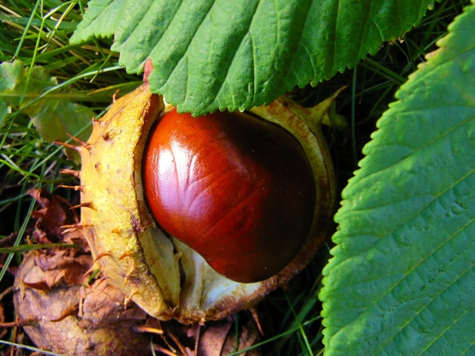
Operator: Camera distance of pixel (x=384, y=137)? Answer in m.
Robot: approximately 0.101 m
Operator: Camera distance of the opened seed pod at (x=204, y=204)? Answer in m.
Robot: approximately 0.130 m
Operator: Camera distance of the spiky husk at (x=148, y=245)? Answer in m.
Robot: approximately 0.140 m
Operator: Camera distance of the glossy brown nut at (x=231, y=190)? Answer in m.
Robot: approximately 0.130 m
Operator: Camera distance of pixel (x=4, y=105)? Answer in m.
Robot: approximately 0.158 m
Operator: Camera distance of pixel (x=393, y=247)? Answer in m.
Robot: approximately 0.105 m
